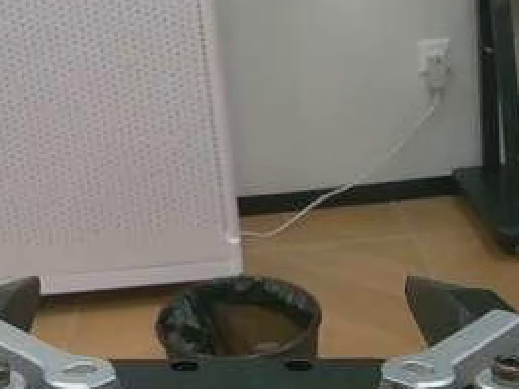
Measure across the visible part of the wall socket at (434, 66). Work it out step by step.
Real size ≈ 12.8 cm
Endpoints: (434, 40), (434, 89)
Size in the image = 89 − 40 = 49 px
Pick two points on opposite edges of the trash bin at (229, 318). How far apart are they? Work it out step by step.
Real size ≈ 22.9 cm
Endpoints: (156, 320), (320, 317)
Size in the image = √((320 − 156)² + (320 − 317)²) = 164 px
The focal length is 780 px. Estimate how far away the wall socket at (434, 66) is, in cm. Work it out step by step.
Depth = focal length × real size ÷ size in the image = 780 × 12.8 ÷ 49 = 203.8 cm
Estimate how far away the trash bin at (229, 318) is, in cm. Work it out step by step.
Depth = focal length × real size ÷ size in the image = 780 × 22.9 ÷ 164 = 108.9 cm
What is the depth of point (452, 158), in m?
2.09
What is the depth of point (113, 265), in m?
1.68
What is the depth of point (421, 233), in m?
1.91
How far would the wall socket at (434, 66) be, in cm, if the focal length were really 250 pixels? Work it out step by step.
Depth = focal length × real size ÷ size in the image = 250 × 12.8 ÷ 49 = 65.3 cm
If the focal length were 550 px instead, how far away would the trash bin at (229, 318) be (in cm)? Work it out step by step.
Depth = focal length × real size ÷ size in the image = 550 × 22.9 ÷ 164 = 76.8 cm
